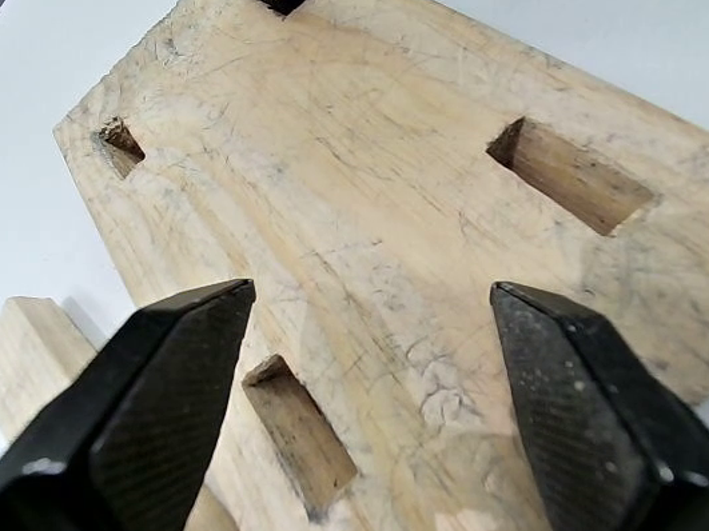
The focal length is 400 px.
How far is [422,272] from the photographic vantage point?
0.346ft

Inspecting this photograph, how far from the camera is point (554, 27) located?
0.14 m

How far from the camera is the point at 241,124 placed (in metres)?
0.15

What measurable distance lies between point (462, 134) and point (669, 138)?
0.05 metres

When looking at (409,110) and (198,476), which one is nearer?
(198,476)

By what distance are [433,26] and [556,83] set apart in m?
0.04

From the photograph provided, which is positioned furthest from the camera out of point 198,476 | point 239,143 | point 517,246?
point 239,143

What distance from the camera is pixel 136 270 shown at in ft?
0.48

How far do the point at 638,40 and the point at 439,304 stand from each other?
0.361ft

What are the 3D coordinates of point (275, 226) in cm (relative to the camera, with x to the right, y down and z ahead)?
(-2.4, -1.2, 12.7)

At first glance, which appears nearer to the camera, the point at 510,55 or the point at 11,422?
the point at 510,55

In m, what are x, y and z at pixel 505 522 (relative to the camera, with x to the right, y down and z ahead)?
(0.031, 0.054, 0.081)

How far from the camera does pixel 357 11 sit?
0.14 metres

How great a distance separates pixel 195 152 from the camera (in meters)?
0.15

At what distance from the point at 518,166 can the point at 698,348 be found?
0.221 feet

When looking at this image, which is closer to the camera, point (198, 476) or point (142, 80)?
point (198, 476)

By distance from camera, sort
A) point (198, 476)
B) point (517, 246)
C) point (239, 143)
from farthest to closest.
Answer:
point (239, 143) > point (517, 246) > point (198, 476)

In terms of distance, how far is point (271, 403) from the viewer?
0.11 metres

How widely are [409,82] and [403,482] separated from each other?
112 millimetres

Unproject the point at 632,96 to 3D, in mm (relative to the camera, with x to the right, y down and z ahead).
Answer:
(69, -42, 97)

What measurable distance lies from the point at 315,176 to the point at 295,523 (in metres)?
0.10

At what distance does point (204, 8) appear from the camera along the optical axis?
7.09 inches

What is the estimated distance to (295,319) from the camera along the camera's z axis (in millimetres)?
114
